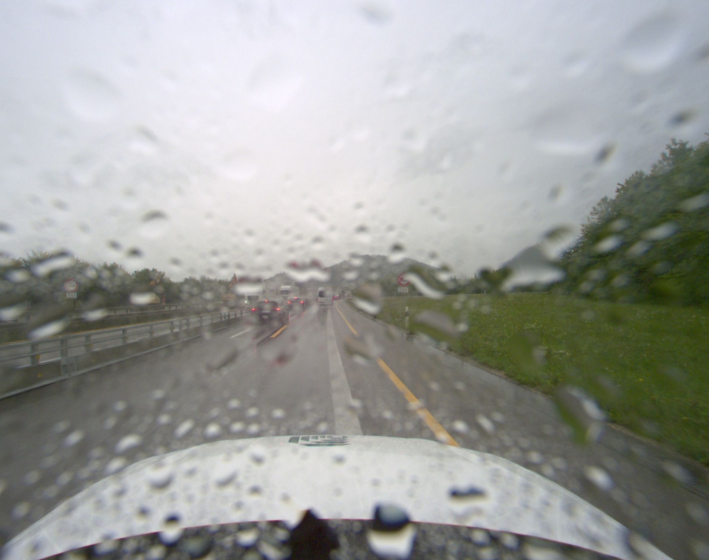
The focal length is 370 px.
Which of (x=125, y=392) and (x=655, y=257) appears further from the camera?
(x=655, y=257)

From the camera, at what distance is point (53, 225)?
1786 cm

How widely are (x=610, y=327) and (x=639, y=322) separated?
6.06 feet

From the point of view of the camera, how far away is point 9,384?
17.9ft

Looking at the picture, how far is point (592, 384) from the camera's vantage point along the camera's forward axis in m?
6.31

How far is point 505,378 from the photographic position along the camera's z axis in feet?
23.3

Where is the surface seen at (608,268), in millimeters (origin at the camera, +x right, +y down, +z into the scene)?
(22099, -930, 35361)

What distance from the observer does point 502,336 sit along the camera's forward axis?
14384mm

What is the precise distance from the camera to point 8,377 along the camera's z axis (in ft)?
17.8

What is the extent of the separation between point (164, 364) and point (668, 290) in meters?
33.4

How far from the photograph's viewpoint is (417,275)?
2077 centimetres

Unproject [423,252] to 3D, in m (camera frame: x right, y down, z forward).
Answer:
(3.62, -1.44, 20.66)

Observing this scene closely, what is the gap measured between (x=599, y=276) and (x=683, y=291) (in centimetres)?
1133

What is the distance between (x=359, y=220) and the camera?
20738mm

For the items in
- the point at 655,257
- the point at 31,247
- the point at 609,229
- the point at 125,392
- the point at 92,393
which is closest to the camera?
the point at 92,393

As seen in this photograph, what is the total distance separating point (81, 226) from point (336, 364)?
60.9 feet

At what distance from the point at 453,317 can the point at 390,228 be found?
26.8 ft

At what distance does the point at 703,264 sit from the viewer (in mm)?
25608

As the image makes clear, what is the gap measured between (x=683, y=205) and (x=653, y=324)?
13.8 meters

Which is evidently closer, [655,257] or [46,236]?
[46,236]

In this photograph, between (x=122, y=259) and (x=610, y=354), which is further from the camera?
(x=122, y=259)

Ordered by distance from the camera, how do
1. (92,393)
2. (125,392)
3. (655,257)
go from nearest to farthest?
(92,393)
(125,392)
(655,257)

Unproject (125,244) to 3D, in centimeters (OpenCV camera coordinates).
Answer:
(-1334, -206, 1995)
